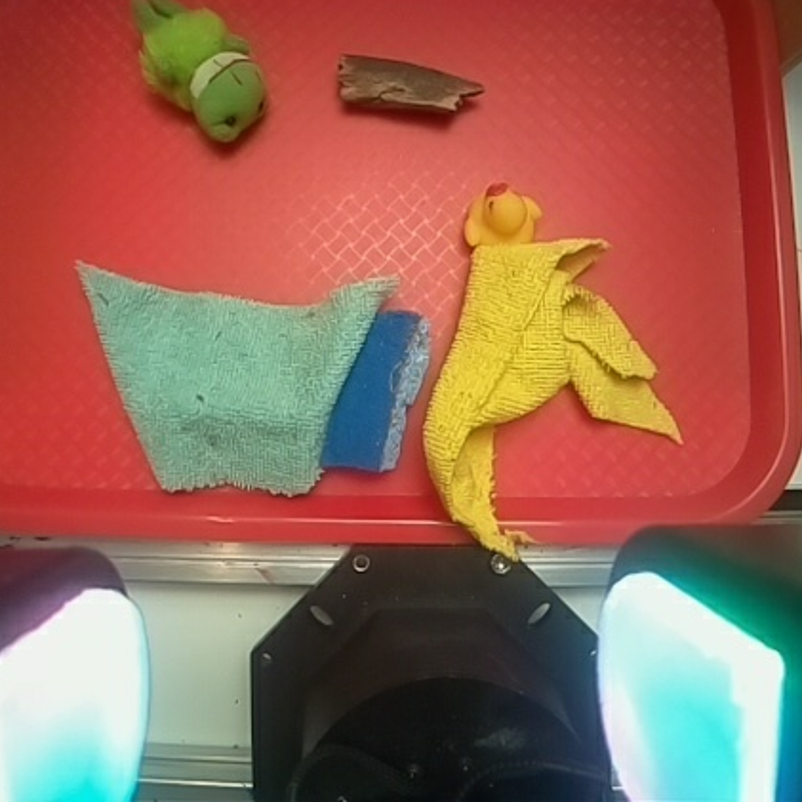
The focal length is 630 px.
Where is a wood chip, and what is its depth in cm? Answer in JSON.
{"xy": [406, 84], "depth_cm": 28.3}
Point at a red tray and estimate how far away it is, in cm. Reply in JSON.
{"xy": [629, 117], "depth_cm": 29.5}
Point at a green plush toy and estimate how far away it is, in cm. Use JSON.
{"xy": [204, 63], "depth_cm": 27.1}
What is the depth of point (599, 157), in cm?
29.3
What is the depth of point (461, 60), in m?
0.300
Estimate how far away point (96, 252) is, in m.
0.296
